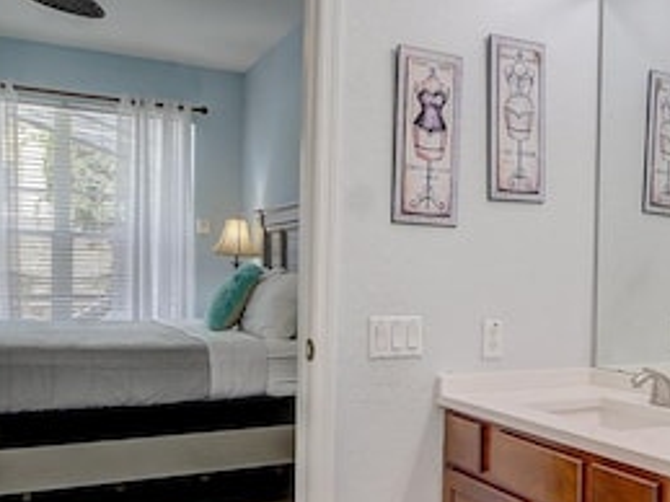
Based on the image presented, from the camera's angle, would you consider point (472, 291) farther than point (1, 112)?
No

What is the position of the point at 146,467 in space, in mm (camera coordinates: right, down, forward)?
(-835, 1007, 3912)

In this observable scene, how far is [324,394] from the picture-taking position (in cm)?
218

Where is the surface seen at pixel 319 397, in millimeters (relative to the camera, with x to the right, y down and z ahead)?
(-31, 395, 2179)

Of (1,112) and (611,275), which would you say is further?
(1,112)

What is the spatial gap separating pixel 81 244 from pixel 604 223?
4821 millimetres

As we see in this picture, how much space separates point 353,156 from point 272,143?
411 centimetres

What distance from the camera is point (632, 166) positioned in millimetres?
2384

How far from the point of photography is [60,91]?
21.0 feet

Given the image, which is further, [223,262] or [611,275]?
[223,262]

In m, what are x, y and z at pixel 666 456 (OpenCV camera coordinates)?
(0.64, 0.40, 1.44)

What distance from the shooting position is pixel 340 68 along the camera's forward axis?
2197mm

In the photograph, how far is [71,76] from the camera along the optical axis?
6.51 m

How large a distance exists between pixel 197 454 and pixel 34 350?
0.84 meters

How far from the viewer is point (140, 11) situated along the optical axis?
553cm

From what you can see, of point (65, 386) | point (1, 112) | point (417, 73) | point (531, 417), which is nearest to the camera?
point (531, 417)

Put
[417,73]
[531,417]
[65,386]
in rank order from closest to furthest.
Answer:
1. [531,417]
2. [417,73]
3. [65,386]

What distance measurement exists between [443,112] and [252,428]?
2353 millimetres

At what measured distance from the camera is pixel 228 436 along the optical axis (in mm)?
4042

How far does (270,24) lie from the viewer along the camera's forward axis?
562cm

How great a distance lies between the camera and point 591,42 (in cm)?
248

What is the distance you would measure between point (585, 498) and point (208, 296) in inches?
211

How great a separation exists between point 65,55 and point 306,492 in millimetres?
5104
